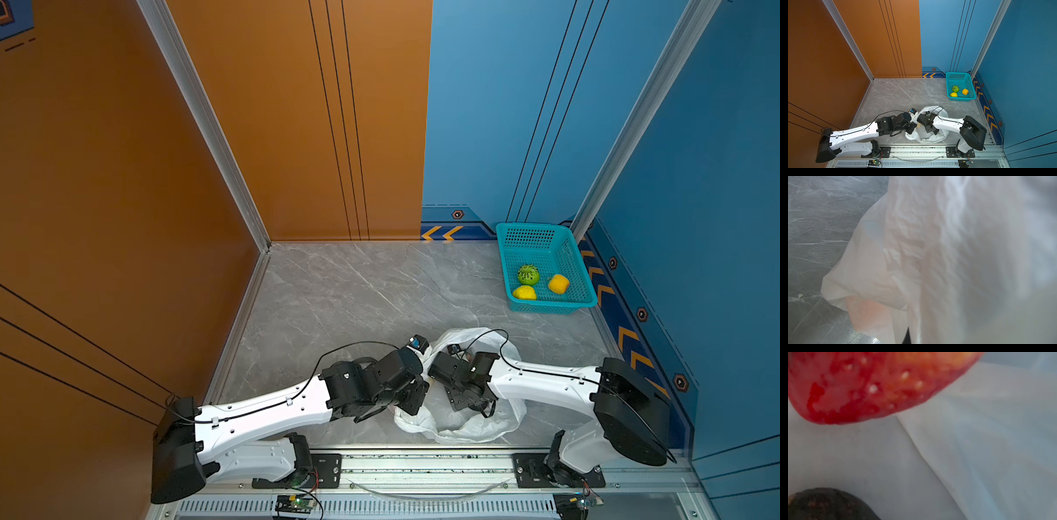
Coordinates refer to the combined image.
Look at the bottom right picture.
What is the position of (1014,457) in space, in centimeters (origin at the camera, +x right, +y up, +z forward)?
(5.1, -1.2, 15.8)

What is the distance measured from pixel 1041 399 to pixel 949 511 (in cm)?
8.2

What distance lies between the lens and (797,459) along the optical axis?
0.092m

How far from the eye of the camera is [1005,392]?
0.143 m

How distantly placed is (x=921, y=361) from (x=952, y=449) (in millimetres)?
82

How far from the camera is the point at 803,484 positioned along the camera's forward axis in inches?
3.78

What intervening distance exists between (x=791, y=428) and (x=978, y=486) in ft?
0.371

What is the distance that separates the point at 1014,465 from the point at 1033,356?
0.060m

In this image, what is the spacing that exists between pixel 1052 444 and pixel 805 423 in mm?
151

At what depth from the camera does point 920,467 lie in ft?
0.417

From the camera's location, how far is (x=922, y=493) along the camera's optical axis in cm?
13.2

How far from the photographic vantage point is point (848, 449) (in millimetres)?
104

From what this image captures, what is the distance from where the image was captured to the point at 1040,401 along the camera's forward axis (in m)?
0.157

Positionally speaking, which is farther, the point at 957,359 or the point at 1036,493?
the point at 1036,493

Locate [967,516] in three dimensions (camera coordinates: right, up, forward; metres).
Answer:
(0.024, -0.045, 0.152)

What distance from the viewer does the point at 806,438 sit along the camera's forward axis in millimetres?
92

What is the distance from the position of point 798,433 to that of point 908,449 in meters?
0.058

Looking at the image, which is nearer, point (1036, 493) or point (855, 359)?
point (855, 359)

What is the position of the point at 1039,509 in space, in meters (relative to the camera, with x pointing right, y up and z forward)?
(0.071, -0.045, 0.180)

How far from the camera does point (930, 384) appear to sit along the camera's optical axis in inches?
2.54
